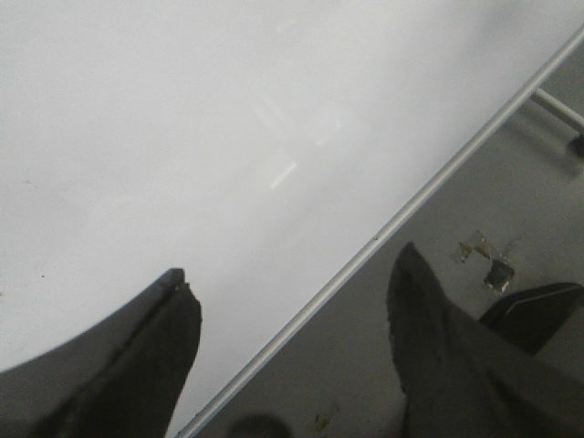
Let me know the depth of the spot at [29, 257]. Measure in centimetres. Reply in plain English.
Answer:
From the lens, the spot at [29, 257] is about 30.0 cm away.
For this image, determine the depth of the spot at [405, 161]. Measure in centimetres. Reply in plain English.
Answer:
From the lens, the spot at [405, 161] is about 42.9 cm away.
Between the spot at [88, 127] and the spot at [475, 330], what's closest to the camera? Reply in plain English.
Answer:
Measured from the camera, the closer of the spot at [88, 127] and the spot at [475, 330] is the spot at [475, 330].
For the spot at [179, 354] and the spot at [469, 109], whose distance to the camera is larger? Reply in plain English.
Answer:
Of the spot at [179, 354] and the spot at [469, 109], the one sitting further away is the spot at [469, 109].
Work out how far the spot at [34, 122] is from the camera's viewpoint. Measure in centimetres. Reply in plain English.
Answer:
Looking through the camera, the spot at [34, 122] is about 27.1 cm away.
